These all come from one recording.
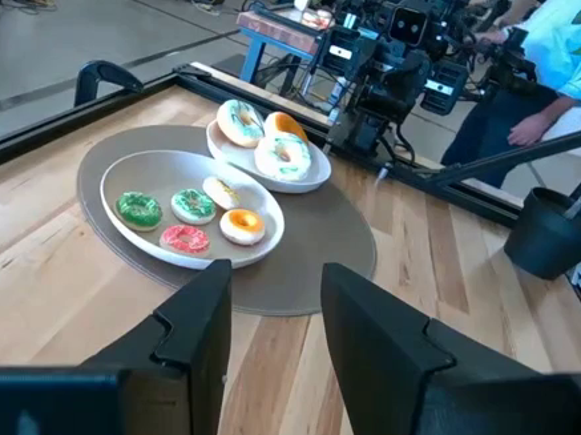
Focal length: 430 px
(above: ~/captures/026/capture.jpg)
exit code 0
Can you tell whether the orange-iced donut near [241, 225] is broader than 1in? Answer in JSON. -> {"result": true}
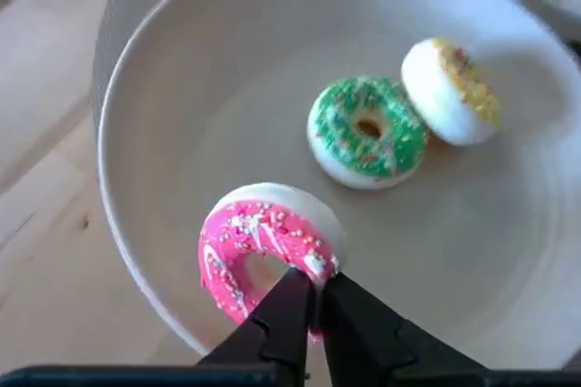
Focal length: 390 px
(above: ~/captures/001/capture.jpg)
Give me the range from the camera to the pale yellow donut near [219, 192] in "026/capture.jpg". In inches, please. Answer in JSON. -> {"result_in": 19.3}
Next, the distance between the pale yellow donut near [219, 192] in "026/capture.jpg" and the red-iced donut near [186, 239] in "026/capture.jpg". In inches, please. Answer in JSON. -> {"result_in": 3.6}
